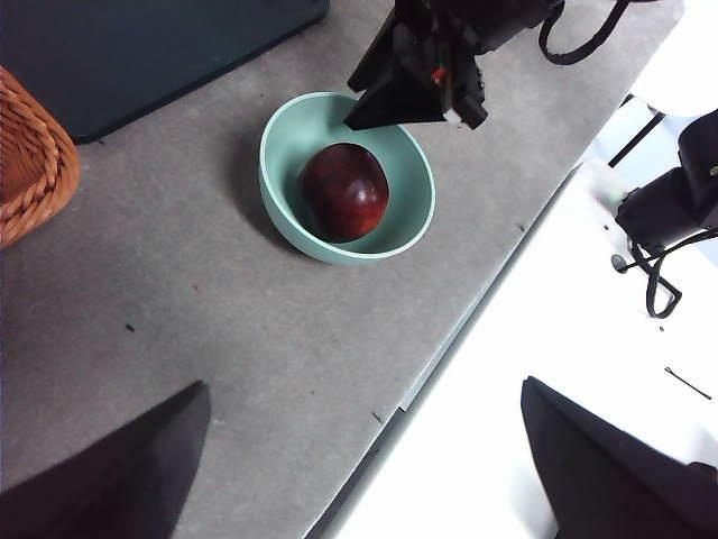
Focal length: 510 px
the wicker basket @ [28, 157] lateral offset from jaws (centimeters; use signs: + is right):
-17
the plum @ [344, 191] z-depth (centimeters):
32
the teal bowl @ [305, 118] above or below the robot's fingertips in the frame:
above
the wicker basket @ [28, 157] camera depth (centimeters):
25
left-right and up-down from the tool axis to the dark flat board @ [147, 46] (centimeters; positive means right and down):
(-15, -9)
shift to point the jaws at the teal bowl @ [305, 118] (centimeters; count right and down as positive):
(-4, -5)
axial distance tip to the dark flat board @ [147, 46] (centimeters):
28
